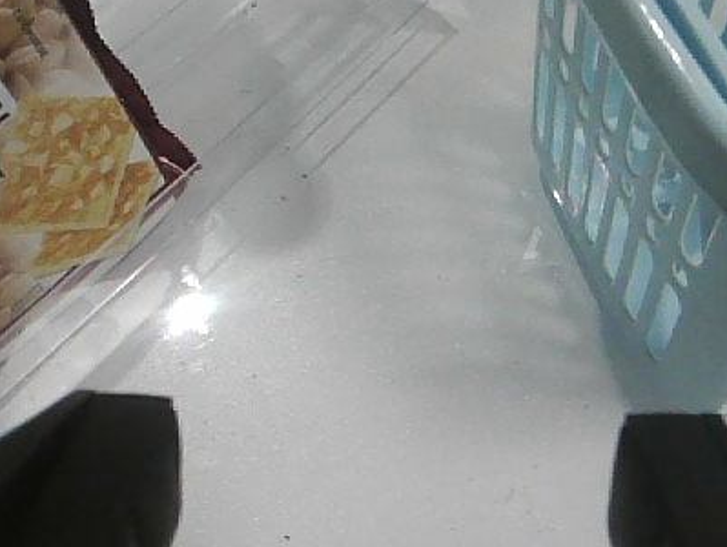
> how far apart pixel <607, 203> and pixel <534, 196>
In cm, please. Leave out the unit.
8.3
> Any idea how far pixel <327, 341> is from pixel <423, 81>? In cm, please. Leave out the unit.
15.6
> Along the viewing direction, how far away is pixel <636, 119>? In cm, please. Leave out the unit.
28.5
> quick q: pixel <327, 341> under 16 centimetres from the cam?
No
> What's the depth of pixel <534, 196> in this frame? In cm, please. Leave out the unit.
41.8
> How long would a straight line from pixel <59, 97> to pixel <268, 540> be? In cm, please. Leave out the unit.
18.4
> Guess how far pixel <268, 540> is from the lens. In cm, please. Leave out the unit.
34.1
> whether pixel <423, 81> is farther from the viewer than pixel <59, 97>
Yes
